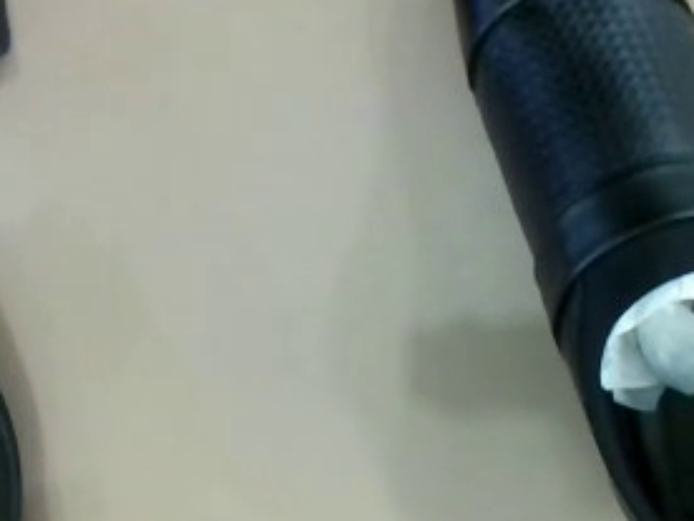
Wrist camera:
Find the distance between the point at x=202, y=39 and the point at x=300, y=263. I need it in millimeters. Answer in JSON. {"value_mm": 102}
Give the depth of the point at x=202, y=39 relative to the camera. I need it in millimeters. Answer in JSON. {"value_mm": 370}
please estimate depth for the point at x=220, y=154
I need it in millimeters. Answer in JSON. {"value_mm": 373}
